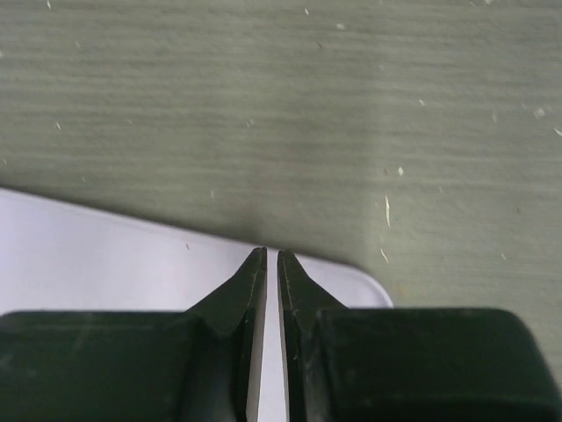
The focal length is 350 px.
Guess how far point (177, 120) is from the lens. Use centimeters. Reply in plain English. From the look of it, point (177, 120) is 20.5 centimeters from the camera.
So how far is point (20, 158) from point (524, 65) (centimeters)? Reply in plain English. As the crow flies, point (20, 158) to point (524, 65) is 30.5 centimeters.
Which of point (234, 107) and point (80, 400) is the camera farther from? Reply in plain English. When point (234, 107) and point (80, 400) are compared by camera distance, the farther is point (234, 107).
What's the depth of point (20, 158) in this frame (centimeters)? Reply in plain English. The photo places point (20, 158) at a depth of 21.0 centimeters.
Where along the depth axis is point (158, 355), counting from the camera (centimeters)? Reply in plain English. The range from the camera to point (158, 355) is 3.2 centimeters.
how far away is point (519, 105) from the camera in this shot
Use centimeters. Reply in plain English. Point (519, 105) sits 19.7 centimeters from the camera.
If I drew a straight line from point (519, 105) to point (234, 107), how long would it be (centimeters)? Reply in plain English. A straight line from point (519, 105) to point (234, 107) would be 16.5 centimeters long.
